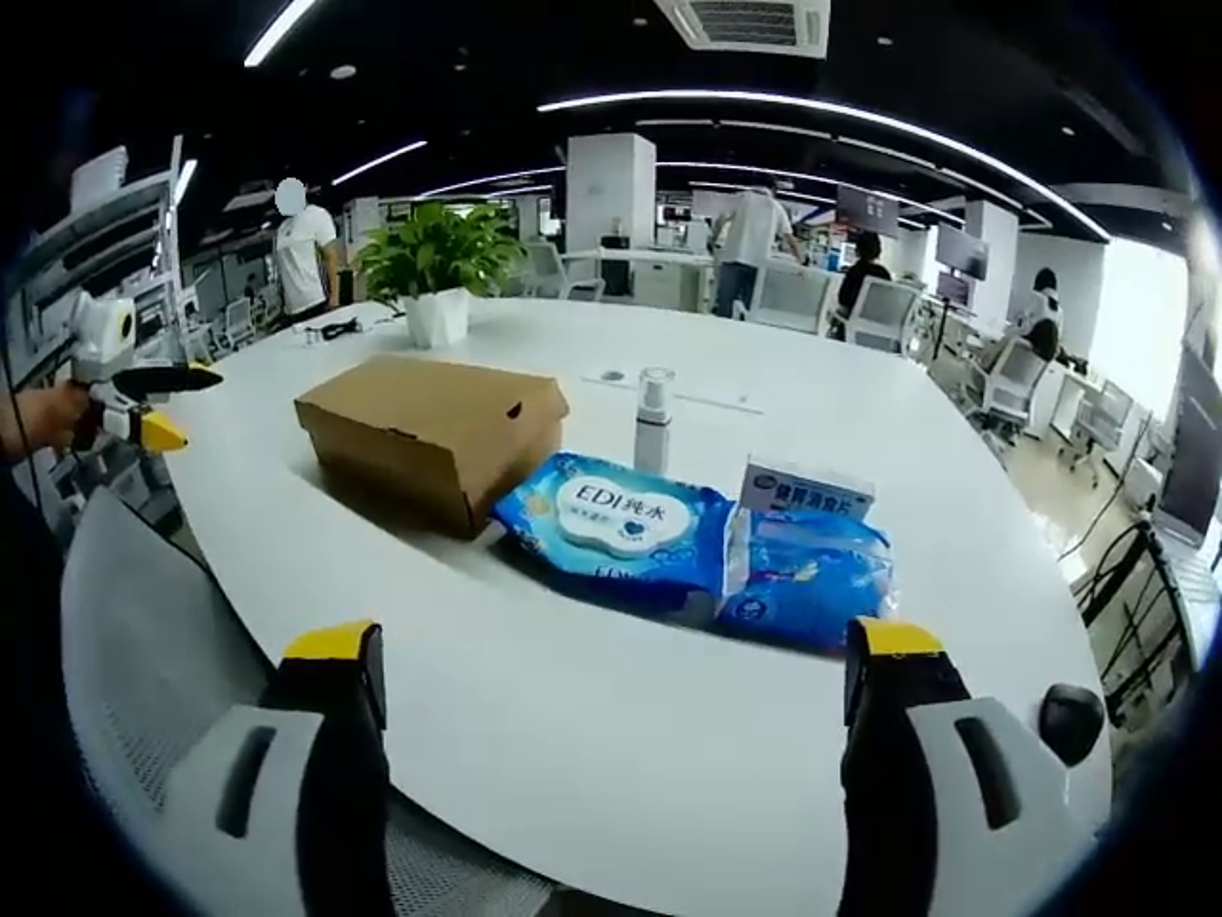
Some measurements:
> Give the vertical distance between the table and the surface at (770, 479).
about 53 mm
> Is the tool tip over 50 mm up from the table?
yes
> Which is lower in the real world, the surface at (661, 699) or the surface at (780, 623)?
the surface at (661, 699)
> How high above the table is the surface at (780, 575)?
about 46 mm
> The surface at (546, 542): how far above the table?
about 29 mm
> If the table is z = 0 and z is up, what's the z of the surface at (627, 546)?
about 34 mm
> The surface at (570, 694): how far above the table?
about 0 mm
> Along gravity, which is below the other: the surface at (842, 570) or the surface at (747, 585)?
the surface at (747, 585)
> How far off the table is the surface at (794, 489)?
about 51 mm
